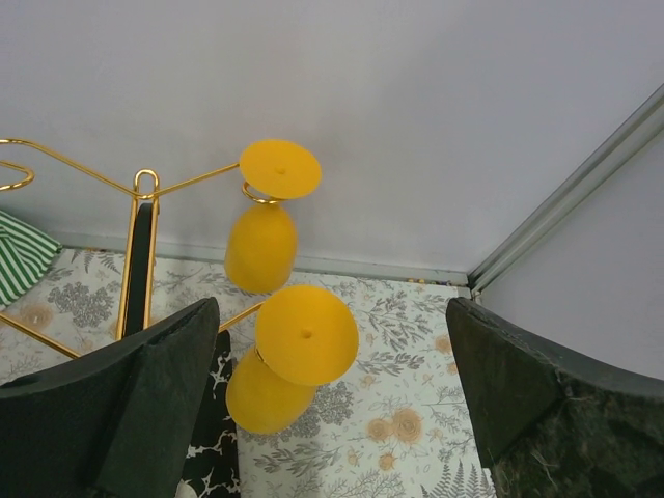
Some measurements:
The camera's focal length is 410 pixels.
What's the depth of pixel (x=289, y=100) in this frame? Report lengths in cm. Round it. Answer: 42
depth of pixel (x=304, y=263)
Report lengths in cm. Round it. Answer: 66
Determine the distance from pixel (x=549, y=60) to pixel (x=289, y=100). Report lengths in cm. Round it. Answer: 26
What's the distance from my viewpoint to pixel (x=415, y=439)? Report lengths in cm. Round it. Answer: 54
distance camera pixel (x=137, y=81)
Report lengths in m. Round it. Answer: 0.39
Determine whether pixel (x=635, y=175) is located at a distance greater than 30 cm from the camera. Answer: yes
